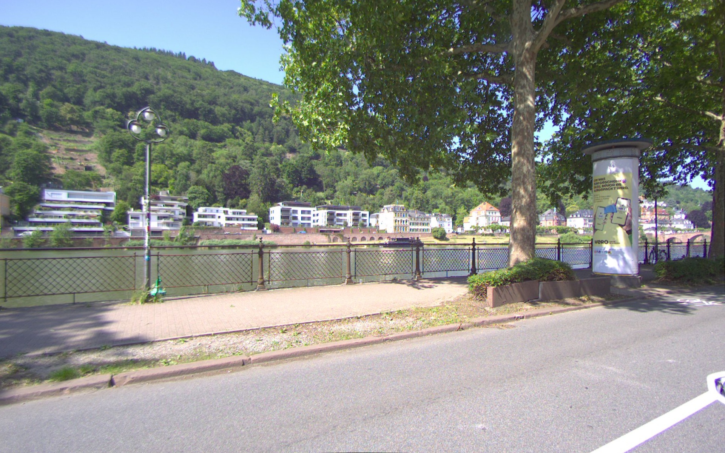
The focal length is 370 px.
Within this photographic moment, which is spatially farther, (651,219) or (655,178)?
(655,178)

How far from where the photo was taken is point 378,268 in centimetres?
1124

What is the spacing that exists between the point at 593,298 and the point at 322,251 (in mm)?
6819

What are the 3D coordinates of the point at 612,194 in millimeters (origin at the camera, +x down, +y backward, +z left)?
(-1006, -11328, -7541)

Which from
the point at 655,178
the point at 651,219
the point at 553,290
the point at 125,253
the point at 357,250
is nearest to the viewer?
the point at 125,253

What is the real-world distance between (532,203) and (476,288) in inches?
119

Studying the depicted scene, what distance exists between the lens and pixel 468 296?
8.11 m

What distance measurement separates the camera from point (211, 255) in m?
8.79

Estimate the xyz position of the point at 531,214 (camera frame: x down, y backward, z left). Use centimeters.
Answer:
(-35, -957, -429)

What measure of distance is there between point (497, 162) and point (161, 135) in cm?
1283

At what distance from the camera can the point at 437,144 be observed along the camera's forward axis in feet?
29.8

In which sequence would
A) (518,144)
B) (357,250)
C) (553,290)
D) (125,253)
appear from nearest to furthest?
(125,253)
(553,290)
(518,144)
(357,250)

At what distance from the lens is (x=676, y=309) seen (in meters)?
7.72

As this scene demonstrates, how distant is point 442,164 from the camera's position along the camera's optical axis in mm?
18265

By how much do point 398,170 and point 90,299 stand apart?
8.01 metres

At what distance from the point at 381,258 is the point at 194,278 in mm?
5160

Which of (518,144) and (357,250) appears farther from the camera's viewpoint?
(357,250)

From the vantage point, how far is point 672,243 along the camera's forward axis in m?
21.3

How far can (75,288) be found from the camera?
7552 millimetres

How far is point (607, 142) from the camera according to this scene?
11494 millimetres

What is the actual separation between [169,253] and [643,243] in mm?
21996

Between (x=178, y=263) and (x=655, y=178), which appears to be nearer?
(x=178, y=263)

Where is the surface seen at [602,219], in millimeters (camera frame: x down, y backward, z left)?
(-283, -11547, -7351)
